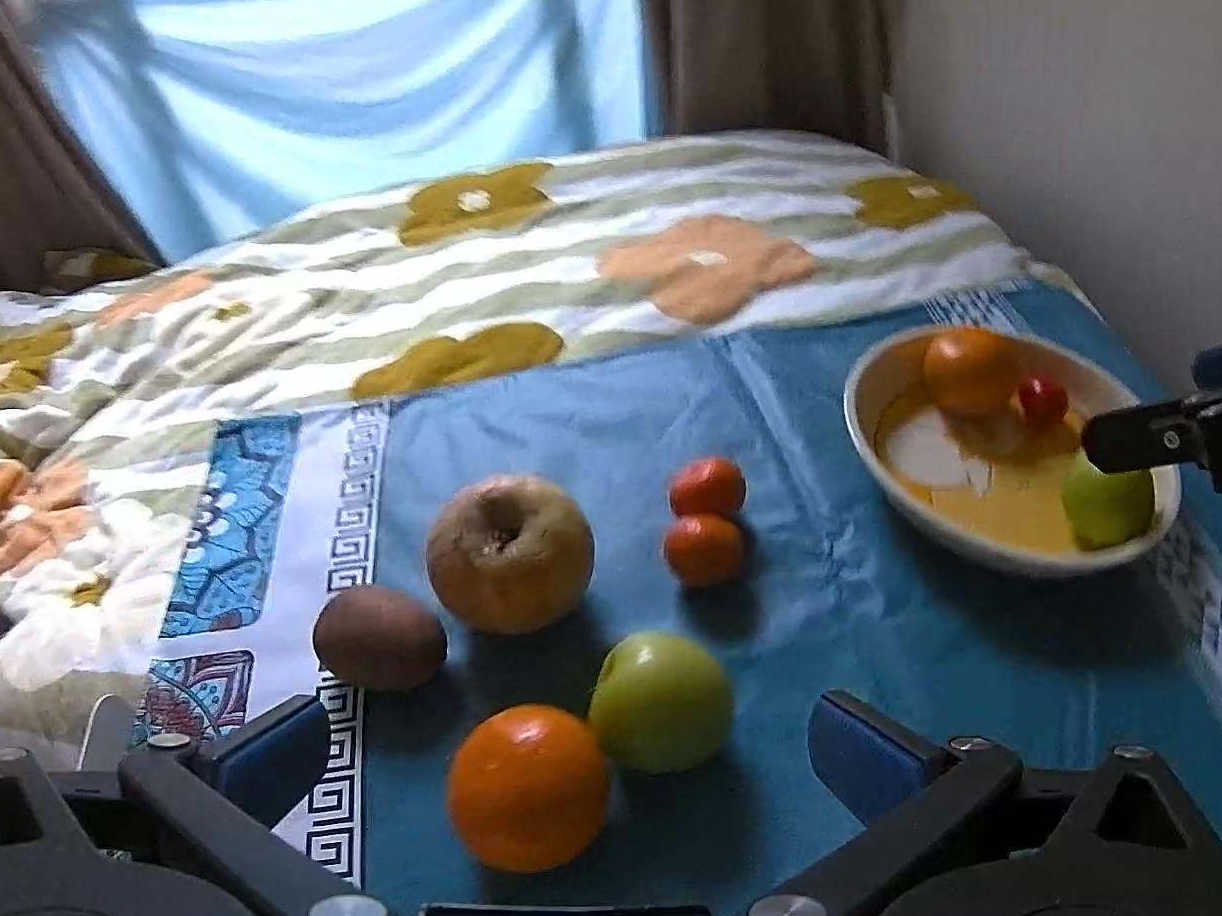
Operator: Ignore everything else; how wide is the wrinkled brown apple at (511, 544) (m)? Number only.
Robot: 0.072
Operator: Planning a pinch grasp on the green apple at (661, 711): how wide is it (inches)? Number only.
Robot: 2.1
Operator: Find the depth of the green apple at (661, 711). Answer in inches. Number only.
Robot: 10.3
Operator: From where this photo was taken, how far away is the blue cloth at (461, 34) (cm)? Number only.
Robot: 134.3
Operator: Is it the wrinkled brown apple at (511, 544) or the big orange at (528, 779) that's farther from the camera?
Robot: wrinkled brown apple
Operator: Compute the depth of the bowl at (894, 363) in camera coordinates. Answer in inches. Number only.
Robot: 16.1
